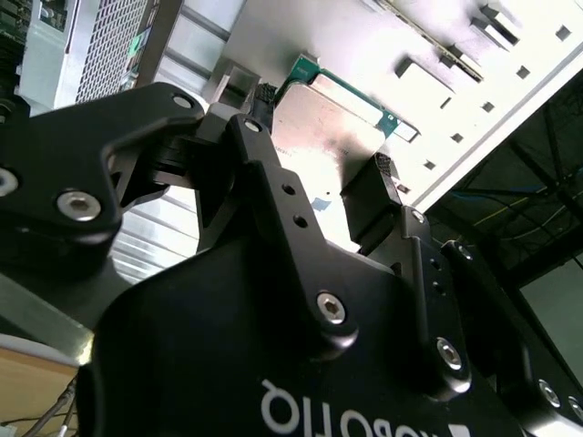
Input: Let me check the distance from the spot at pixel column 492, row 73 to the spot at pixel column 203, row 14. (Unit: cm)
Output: The Euclidean distance from the spot at pixel column 492, row 73 to the spot at pixel column 203, row 14 measures 26.5 cm.
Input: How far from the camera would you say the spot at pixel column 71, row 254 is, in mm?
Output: From the lens, the spot at pixel column 71, row 254 is about 61 mm away.
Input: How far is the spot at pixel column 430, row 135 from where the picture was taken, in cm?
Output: The spot at pixel column 430, row 135 has a depth from the camera of 36.7 cm.
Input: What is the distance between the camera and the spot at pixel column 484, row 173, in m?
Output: From the viewpoint of this photo, the spot at pixel column 484, row 173 is 1.325 m away.
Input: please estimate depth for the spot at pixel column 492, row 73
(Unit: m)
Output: Relative to the camera, the spot at pixel column 492, row 73 sits at a depth of 0.333 m.
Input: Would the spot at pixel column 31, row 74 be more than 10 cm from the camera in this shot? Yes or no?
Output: yes
